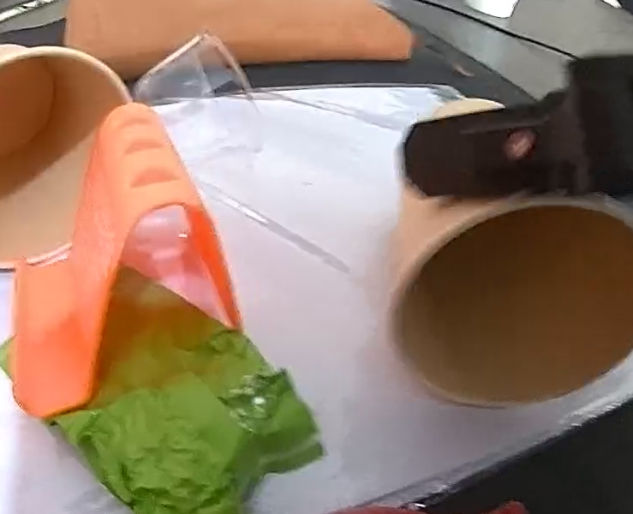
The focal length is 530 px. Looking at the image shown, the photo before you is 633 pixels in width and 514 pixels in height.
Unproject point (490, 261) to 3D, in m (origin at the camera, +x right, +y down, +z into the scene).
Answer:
(0.051, 0.000, 0.150)

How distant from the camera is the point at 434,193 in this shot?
4.71 inches

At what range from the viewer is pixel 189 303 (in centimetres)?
13.1

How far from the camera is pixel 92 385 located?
0.383 ft

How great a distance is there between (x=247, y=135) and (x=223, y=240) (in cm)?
6.9

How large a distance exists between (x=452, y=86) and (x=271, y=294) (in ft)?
0.732

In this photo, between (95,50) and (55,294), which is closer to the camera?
(55,294)

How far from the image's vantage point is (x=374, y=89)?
28.9 cm

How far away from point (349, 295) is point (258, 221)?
46 mm

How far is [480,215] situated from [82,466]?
0.116 meters

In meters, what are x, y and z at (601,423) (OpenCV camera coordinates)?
(0.097, 0.053, 0.153)

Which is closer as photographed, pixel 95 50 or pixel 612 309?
pixel 612 309

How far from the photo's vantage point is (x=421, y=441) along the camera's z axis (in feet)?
0.460

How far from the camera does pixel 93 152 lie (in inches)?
5.65

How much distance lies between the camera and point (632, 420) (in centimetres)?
15.6

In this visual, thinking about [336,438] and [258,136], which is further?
[258,136]

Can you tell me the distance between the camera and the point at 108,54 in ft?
0.868

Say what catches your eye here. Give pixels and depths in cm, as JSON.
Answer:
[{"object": "orange holder", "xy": [81, 293], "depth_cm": 12.9}]
